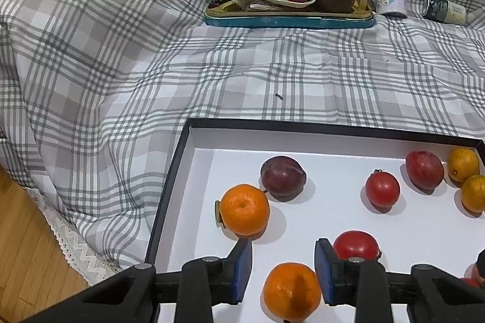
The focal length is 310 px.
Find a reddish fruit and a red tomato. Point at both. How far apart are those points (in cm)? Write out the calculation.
Reddish fruit: pixel (424, 166), depth ≈ 29.1 cm
Red tomato: pixel (382, 186), depth ≈ 27.4 cm
Difference in the image plane ≈ 5.5 cm
Depth difference = 29.1 − 27.4 = 1.7 cm
Total distance = √(difference in the image plane² + depth difference²) = √(5.5² + 1.7²) = 5.8 cm
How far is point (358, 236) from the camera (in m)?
0.241
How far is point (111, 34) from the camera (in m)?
0.385
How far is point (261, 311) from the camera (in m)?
0.230
